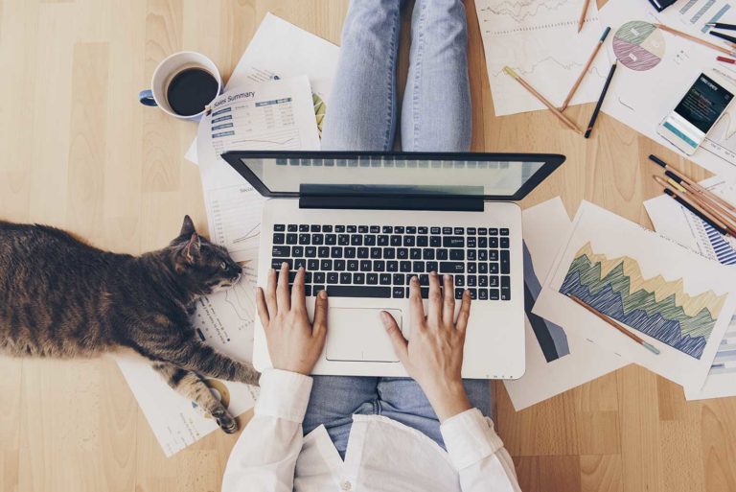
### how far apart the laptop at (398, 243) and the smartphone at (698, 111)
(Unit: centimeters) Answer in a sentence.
The straight-line distance between the laptop at (398, 243) and the smartphone at (698, 111) is 55.0 cm.

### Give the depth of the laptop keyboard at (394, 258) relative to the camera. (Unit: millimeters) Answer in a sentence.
Relative to the camera, the laptop keyboard at (394, 258) sits at a depth of 895 mm.

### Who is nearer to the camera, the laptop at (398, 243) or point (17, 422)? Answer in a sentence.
Of the two, the laptop at (398, 243) and point (17, 422), the one nearest the camera is the laptop at (398, 243).

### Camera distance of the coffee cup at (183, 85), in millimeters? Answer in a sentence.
The estimated depth of the coffee cup at (183, 85) from the camera is 1054 mm.

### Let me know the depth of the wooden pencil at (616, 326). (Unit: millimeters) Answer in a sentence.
In camera coordinates, the wooden pencil at (616, 326) has a depth of 1012 mm.

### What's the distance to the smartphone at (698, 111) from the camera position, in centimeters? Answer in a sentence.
From the lens, the smartphone at (698, 111) is about 103.7 cm away.

